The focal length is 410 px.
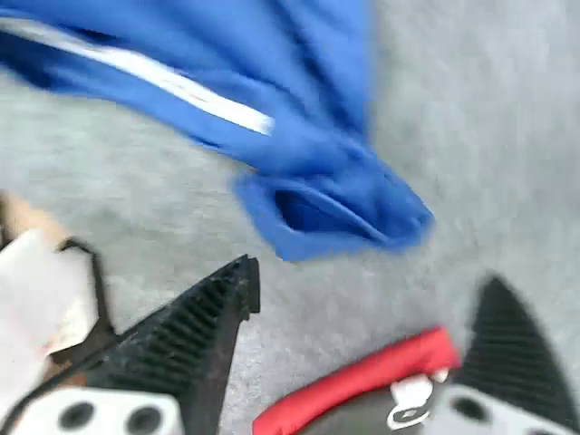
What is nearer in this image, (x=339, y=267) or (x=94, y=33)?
(x=94, y=33)

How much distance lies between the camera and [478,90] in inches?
7.23

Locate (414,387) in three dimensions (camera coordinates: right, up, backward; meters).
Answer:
(0.076, -0.102, -0.241)

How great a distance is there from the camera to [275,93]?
0.19 meters

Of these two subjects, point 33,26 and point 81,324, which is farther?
point 81,324

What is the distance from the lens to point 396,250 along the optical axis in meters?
0.22

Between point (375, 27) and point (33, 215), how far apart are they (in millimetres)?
193

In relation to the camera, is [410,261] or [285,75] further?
[410,261]

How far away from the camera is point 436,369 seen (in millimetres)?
245

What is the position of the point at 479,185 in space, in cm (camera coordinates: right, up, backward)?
(9.7, 1.3, -20.5)

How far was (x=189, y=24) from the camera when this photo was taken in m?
0.17

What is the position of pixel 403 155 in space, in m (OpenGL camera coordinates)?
(0.057, 0.027, -0.198)

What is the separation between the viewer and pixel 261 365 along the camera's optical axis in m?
0.26

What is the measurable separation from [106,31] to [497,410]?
0.19 meters

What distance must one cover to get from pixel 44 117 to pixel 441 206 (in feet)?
0.65

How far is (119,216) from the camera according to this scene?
8.56 inches

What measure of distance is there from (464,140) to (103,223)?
0.19 meters

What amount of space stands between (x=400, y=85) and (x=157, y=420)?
162mm

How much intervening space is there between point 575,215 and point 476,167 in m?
0.06

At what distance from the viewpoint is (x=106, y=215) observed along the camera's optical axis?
217mm

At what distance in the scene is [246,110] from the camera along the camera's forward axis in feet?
0.62
